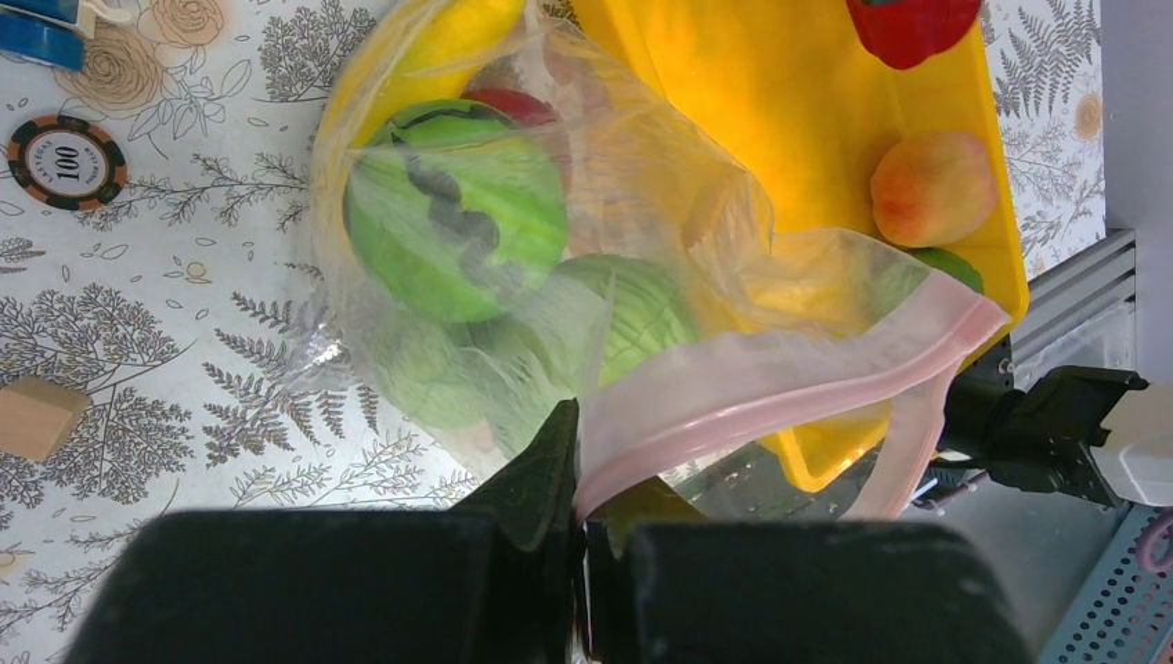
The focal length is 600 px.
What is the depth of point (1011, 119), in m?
0.500
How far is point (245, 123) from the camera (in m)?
0.281
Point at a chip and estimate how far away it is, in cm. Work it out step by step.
Position in the image: (67, 162)
Edge pixels: (47, 203), (87, 122)
Span in the image = √((87 − 47)² + (203 − 122)²) = 90 px
Physical span ≈ 3.9 cm
Distance = focal length × physical span / span in the image = 600 × 3.9 / 90 = 26.0 cm
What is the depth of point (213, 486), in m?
0.303
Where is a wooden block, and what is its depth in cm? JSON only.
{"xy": [42, 408], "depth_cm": 24.8}
